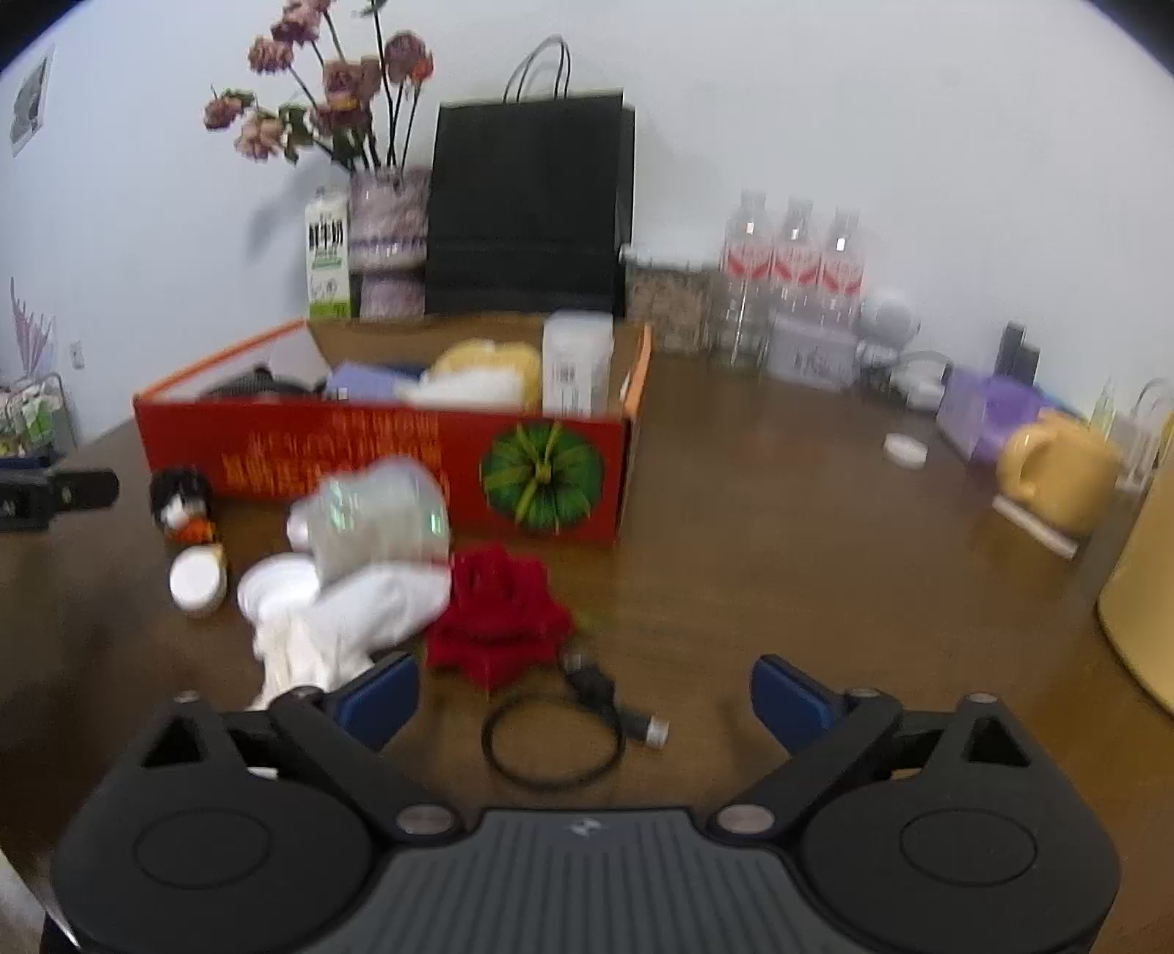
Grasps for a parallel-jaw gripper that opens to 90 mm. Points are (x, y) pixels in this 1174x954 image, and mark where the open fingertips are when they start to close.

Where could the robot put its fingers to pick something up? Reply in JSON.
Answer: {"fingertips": [[147, 630], [266, 548]]}

